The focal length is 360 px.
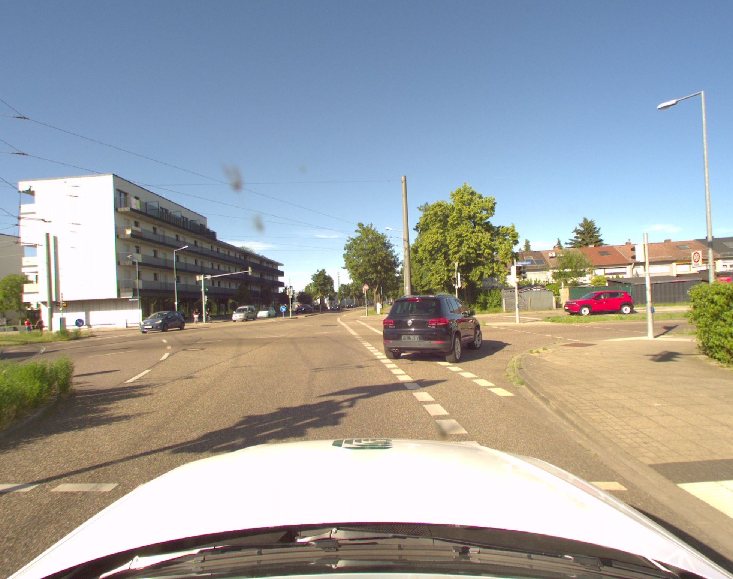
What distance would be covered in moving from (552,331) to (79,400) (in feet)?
51.3

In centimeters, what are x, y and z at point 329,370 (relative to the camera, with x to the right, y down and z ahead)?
(-83, 176, 794)

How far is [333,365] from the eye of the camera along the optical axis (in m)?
8.53

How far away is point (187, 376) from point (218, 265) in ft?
195

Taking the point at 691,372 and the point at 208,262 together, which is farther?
the point at 208,262

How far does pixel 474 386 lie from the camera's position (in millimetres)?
6302

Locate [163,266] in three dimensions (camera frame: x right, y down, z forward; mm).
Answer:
(-25123, -2757, 44230)

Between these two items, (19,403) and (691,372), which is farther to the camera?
(691,372)

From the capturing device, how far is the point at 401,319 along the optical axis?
8404 millimetres

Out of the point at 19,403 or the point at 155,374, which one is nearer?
the point at 19,403

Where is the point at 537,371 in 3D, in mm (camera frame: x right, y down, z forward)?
(3206, 1518, 6876)

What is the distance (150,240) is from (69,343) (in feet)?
86.9

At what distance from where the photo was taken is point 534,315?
25.5 meters

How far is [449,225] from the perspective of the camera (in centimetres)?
3247

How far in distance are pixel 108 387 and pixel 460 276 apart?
28.2 m

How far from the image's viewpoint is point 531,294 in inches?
1181

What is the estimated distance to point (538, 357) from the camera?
328 inches

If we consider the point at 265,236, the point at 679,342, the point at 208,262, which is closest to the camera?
the point at 679,342

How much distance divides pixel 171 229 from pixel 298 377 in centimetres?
4920

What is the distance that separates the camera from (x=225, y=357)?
10.3 m

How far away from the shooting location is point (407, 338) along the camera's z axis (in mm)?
8368

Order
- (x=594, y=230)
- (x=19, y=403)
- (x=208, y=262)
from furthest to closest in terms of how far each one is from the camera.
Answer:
(x=594, y=230), (x=208, y=262), (x=19, y=403)

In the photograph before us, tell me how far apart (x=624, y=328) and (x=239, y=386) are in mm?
16049
